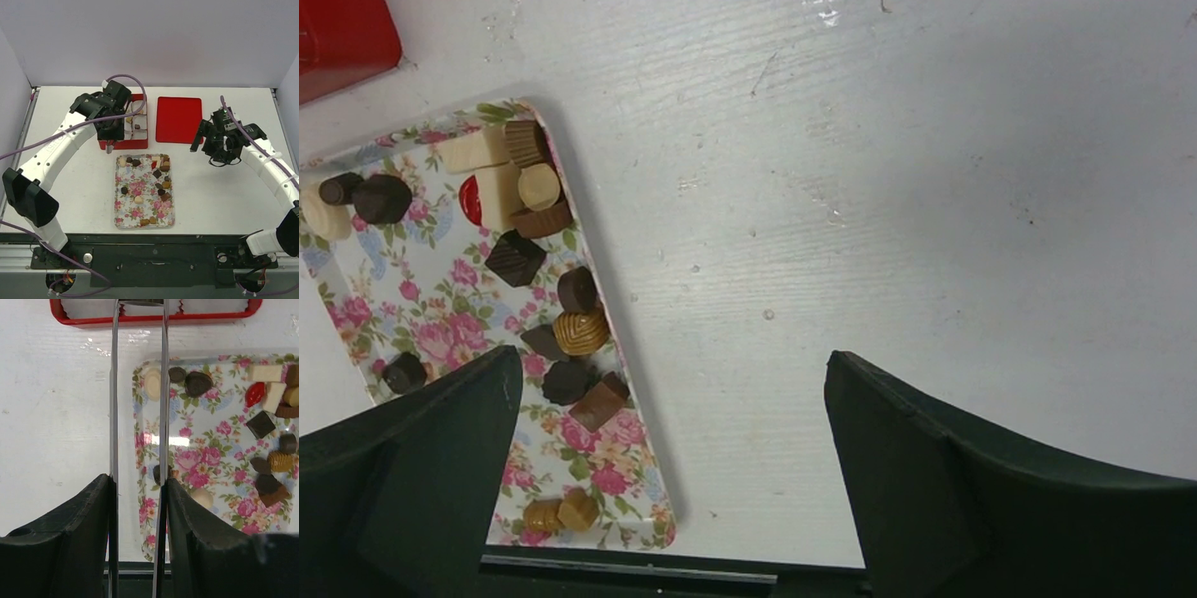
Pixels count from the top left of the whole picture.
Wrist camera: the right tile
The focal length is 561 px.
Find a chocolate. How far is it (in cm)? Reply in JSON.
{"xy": [527, 202], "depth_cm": 30.0}
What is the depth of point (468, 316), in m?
0.363
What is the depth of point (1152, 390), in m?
0.257
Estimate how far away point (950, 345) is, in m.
0.278
